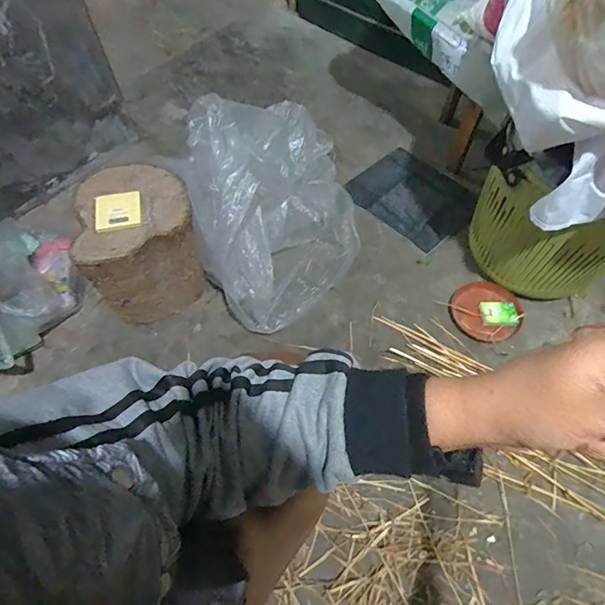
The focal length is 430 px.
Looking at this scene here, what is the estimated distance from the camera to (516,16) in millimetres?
625

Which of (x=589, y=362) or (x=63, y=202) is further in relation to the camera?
(x=63, y=202)

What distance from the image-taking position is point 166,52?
5.538 feet

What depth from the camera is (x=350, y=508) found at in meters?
0.750

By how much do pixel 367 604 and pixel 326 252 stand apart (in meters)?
0.693

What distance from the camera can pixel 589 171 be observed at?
61.4 centimetres

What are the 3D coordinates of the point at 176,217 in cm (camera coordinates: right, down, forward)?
(-22.6, -15.2, 76.3)

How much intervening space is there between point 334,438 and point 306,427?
2.1cm

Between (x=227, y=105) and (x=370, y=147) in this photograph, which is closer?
(x=227, y=105)

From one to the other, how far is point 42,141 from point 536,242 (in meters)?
1.109

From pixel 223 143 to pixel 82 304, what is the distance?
0.475 meters

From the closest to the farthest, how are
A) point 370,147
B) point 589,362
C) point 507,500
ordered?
point 589,362 < point 507,500 < point 370,147

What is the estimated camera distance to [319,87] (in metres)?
1.458

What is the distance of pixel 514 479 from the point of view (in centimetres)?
77.3

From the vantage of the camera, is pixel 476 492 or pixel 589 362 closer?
pixel 589 362

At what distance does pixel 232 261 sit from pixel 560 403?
0.692m

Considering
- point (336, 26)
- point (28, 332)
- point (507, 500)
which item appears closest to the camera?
point (507, 500)

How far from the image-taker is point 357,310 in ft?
3.170

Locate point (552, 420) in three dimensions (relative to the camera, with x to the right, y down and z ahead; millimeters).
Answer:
(140, 66, 237)

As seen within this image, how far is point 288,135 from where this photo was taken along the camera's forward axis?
101.0 cm

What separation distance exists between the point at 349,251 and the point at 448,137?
491 millimetres

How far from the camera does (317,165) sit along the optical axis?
120.7 cm

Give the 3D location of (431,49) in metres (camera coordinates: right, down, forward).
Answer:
(0.304, -0.599, 1.006)
